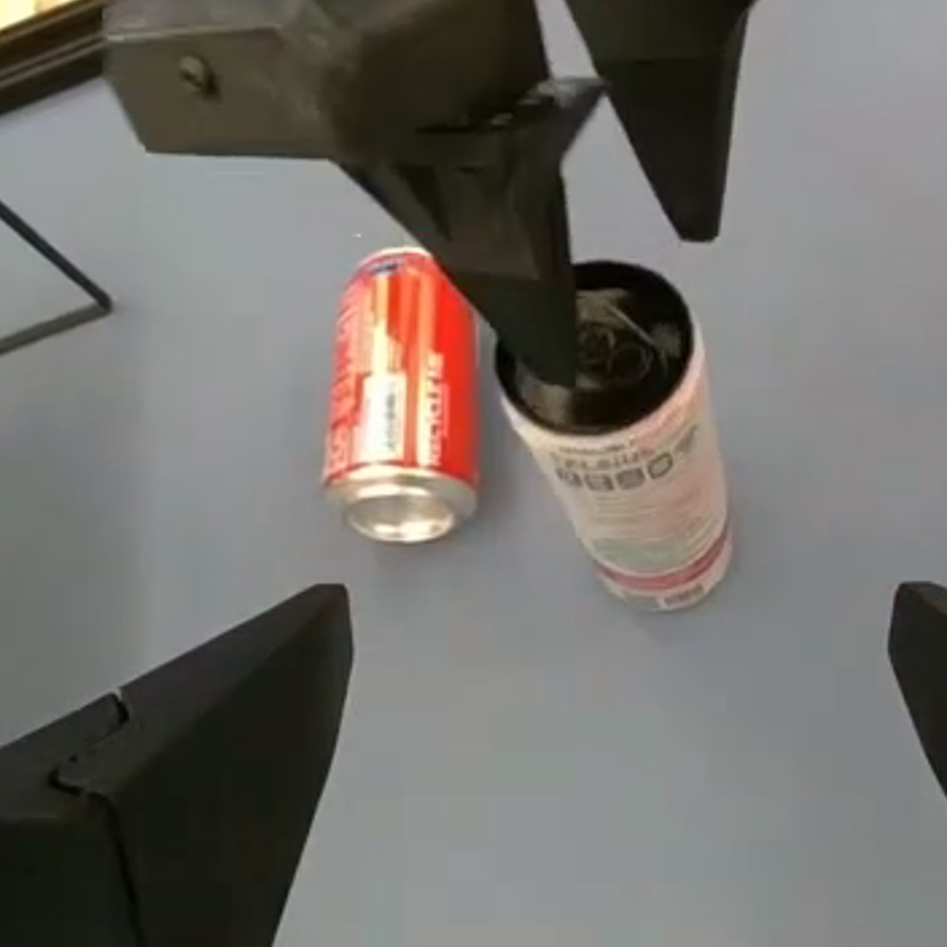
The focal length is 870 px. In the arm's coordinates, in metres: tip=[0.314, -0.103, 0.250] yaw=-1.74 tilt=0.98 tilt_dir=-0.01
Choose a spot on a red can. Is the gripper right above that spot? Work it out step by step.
Red can: pixel (404, 399)
Where the gripper would land: (731, 910)
Offset right in the picture: about -0.103 m
Offset up in the picture: about 0.177 m
Picture right, in the arm's axes = (cos(yaw), sin(yaw)) = (cos(-1.74), sin(-1.74)) = (-0.168, -0.986)
Picture up, in the arm's axes = (-sin(yaw), cos(yaw)) = (0.986, -0.168)
Move = offset right * picture right + offset up * picture up = -0.103 * (-0.168, -0.986) + 0.177 * (0.986, -0.168) = (0.192, 0.072) m
Target = tip + move = (0.314, -0.103) + (0.192, 0.072) = (0.506, -0.031) m
Length of the move = sqrt(0.192^2 + 0.072^2) = 0.205 m
Lined up (within 0.02 m)? 0.205 >= 0.02, so no
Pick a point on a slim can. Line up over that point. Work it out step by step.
Slim can: pixel (620, 434)
Where the gripper would land: (731, 910)
Offset right in the picture: about -0.008 m
Offset up in the picture: about 0.082 m
Picture right, in the arm's axes = (cos(yaw), sin(yaw)) = (cos(-1.74), sin(-1.74)) = (-0.168, -0.986)
Picture up, in the arm's axes = (-sin(yaw), cos(yaw)) = (0.986, -0.168)
Move = offset right * picture right + offset up * picture up = -0.008 * (-0.168, -0.986) + 0.082 * (0.986, -0.168) = (0.082, -0.006) m
Target = tip + move = (0.314, -0.103) + (0.082, -0.006) = (0.396, -0.109) m
Length of the move = sqrt(0.082^2 + (-0.006)^2) = 0.082 m
Lined up before the move (within 0.02 m)? 0.082 >= 0.02, so no
